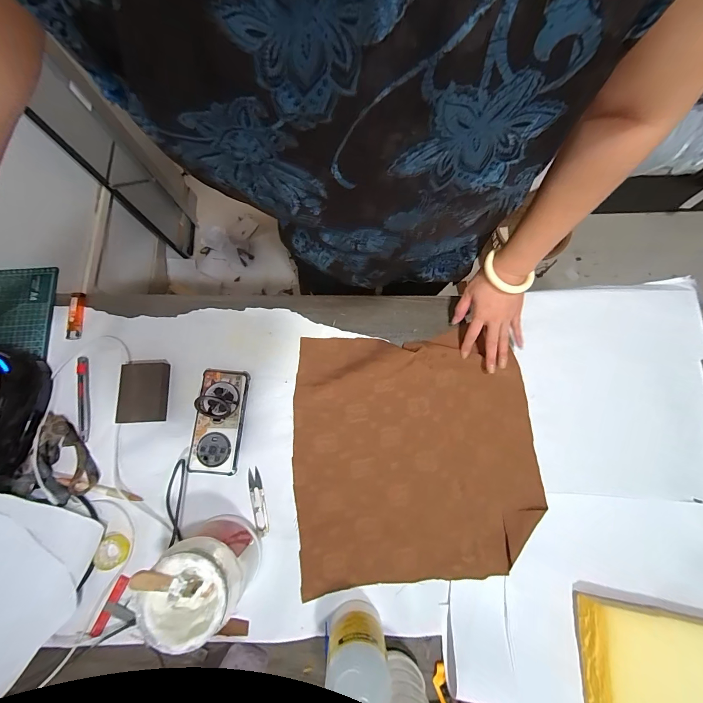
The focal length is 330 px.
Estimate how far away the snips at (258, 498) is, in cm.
54.5
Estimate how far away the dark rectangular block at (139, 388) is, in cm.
57.4
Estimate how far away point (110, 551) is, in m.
0.516
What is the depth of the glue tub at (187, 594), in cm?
45.1
